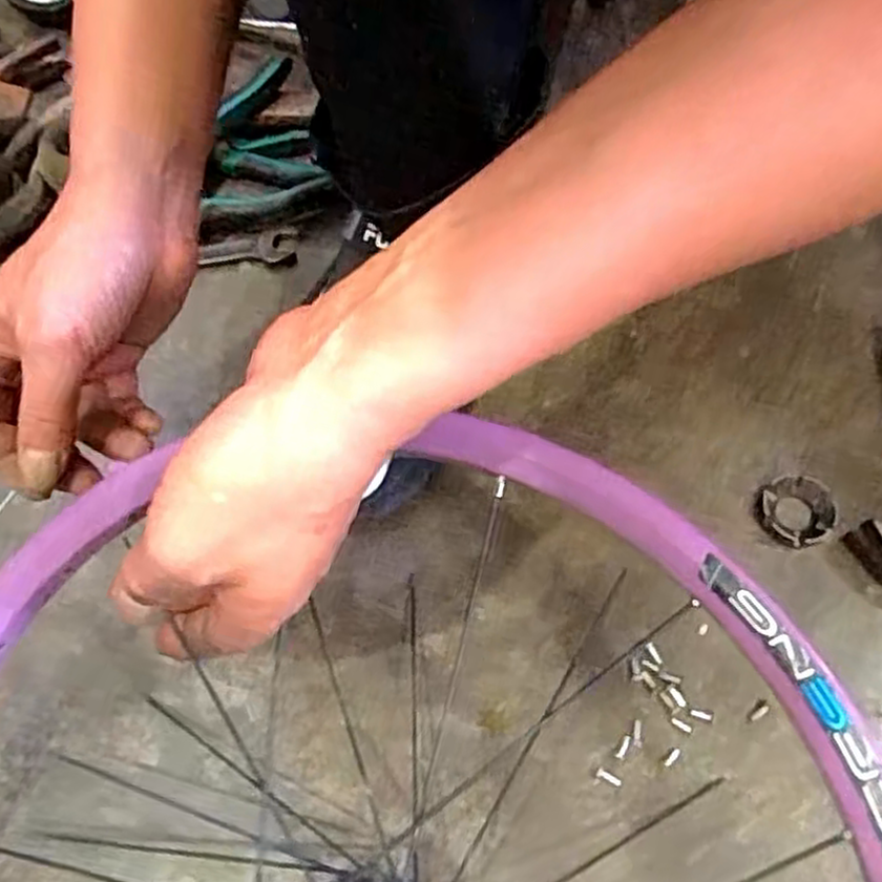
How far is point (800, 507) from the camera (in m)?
0.446
